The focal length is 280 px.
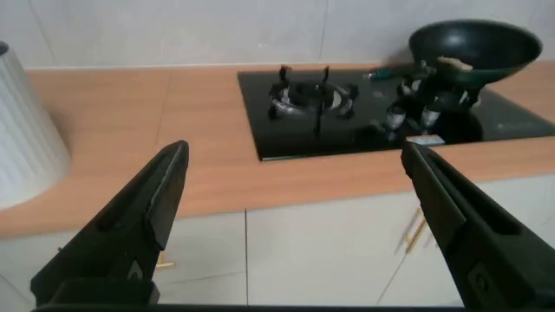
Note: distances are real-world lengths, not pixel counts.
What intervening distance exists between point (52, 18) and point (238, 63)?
48.3 cm

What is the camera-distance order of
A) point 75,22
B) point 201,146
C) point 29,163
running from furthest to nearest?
point 75,22, point 201,146, point 29,163

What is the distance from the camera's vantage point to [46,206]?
396 millimetres

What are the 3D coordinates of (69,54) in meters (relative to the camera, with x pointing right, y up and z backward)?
(-0.570, 0.282, -0.770)

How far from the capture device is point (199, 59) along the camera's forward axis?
0.845 m

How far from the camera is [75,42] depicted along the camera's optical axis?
29.68 inches

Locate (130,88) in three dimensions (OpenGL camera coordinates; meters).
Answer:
(-0.355, 0.164, -0.683)

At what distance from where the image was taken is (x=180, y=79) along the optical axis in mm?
741

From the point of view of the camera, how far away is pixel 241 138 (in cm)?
54.4

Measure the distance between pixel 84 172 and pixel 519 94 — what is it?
42.60 inches

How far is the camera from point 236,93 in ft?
2.271

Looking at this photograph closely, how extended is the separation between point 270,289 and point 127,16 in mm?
801

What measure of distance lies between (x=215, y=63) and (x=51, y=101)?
0.424 metres

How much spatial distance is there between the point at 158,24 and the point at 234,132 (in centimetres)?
44.2

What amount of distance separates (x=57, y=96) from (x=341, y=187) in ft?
2.172

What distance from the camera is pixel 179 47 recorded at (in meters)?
0.812

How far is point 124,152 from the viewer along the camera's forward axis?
0.493m

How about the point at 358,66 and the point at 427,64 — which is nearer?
the point at 427,64

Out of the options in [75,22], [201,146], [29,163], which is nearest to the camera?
[29,163]

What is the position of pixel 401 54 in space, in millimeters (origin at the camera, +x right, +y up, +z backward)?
(433, 353, -970)

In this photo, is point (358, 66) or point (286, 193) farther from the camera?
point (358, 66)

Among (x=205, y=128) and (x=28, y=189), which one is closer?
(x=28, y=189)

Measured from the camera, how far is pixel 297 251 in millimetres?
604
